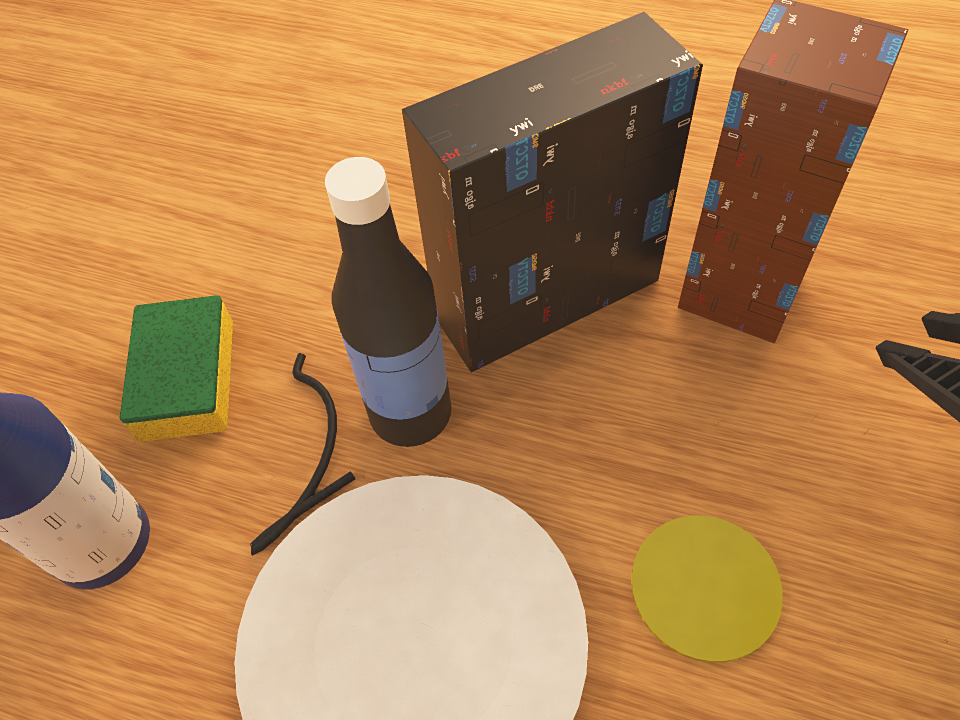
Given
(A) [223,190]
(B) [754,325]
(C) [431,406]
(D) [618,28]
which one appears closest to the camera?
(D) [618,28]

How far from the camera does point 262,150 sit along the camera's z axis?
2.511 feet

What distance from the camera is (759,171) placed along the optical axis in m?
0.51

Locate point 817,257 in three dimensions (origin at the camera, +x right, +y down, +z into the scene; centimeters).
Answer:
(26.6, -8.1, 66.9)

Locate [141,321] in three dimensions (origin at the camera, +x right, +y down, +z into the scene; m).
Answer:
(-0.249, -0.028, 0.624)

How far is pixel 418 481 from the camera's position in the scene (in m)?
0.56

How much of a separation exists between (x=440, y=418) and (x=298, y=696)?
0.646 ft

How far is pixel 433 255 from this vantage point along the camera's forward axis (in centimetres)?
57.0

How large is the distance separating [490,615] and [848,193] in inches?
18.02

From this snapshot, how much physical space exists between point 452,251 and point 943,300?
387 mm

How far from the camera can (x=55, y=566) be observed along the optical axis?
1.683 feet

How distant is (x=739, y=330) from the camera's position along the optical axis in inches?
24.96

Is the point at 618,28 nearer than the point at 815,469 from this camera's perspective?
Yes

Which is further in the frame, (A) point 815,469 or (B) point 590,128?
(A) point 815,469

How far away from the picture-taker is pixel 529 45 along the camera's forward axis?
828 mm

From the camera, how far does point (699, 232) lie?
0.57 meters

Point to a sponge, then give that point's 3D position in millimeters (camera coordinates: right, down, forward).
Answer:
(178,369), at (-213, 7, 599)

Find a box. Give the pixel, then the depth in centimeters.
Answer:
(551, 184), 50.6 centimeters

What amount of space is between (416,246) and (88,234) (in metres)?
0.28
